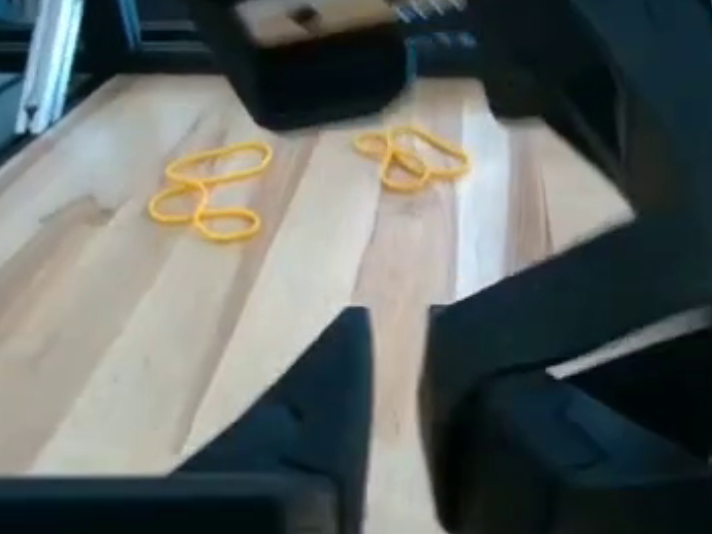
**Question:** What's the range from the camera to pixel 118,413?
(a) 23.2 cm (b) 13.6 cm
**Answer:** a

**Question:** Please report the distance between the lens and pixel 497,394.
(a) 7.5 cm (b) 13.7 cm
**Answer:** a

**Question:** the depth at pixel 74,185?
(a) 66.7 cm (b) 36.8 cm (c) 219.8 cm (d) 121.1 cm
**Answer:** b

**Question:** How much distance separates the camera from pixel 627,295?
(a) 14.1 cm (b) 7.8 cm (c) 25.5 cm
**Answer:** b

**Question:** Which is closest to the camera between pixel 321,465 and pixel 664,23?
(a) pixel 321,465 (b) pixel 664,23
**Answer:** a

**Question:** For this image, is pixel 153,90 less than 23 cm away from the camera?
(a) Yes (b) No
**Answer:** b

